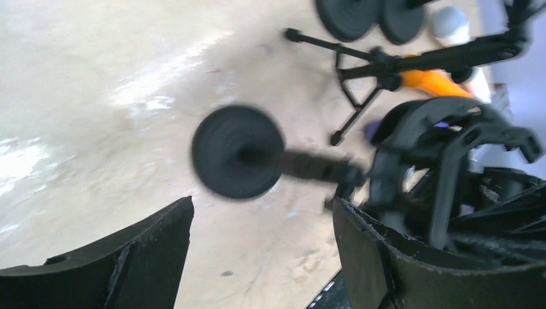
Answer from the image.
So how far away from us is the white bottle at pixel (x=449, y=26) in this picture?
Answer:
44.4 cm.
